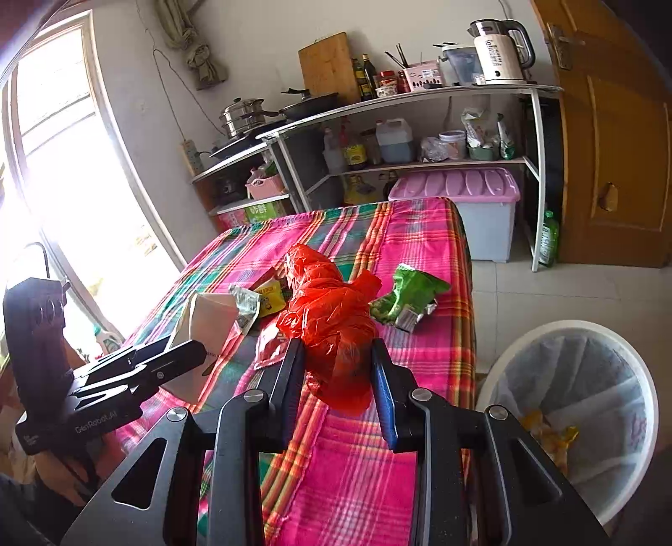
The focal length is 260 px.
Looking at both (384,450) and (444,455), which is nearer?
(444,455)

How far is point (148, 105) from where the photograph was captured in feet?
2.971

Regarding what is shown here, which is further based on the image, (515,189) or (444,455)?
(515,189)

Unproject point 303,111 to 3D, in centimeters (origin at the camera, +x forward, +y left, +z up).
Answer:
(94.8, 13.3, 74.6)

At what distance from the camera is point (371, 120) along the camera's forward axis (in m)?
1.101

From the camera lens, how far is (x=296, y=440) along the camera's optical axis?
0.184 m

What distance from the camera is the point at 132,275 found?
53.26 inches

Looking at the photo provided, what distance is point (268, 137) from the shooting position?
96.8cm

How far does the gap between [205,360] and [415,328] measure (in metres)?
0.187

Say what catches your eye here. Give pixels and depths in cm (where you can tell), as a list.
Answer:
- lilac-lidded storage box [462, 189]: 87.5 cm
- green snack bag [407, 298]: 24.0 cm
- crumpled red plastic bag [332, 319]: 11.7 cm
- white bin [588, 403]

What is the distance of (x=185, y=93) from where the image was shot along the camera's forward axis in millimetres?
1094

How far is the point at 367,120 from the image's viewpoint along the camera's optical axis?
3.634 feet

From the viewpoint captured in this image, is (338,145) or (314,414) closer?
(314,414)

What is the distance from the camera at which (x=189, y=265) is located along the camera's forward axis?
58.3 cm

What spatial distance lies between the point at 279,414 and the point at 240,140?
126.8 centimetres

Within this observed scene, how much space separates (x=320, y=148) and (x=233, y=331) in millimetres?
1197

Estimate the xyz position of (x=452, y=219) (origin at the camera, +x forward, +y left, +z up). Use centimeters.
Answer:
(37.3, -18.7, 10.0)

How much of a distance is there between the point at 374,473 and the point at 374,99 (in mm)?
924
